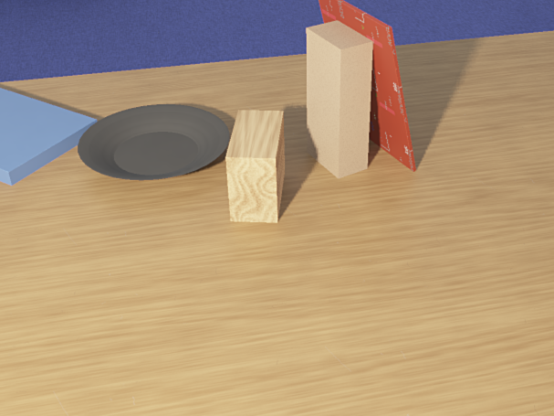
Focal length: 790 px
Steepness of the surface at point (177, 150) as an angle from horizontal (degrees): 0°
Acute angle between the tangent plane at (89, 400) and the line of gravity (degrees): 90°
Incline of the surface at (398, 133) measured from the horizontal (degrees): 76°
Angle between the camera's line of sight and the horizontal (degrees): 35°
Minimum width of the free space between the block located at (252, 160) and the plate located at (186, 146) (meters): 0.02 m
